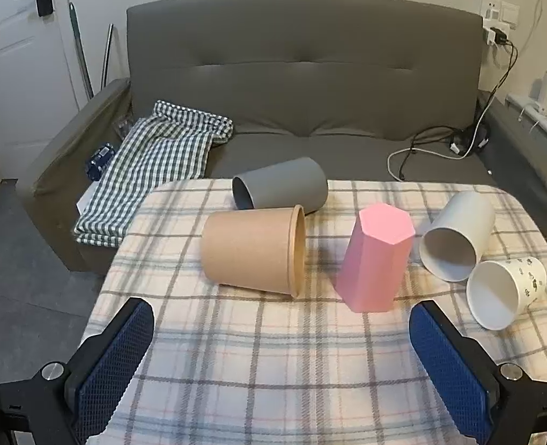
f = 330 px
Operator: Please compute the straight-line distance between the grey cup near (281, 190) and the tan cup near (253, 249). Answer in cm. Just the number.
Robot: 10.2
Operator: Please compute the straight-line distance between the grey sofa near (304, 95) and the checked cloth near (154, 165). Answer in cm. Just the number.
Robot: 48.2
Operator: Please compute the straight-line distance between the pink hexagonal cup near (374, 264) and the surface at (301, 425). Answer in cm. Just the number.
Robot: 14.7
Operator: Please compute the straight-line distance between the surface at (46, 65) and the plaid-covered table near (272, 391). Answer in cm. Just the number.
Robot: 143.4
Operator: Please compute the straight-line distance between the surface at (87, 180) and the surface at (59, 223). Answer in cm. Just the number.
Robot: 16.7
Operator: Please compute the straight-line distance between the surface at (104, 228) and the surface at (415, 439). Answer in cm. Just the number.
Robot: 68.5
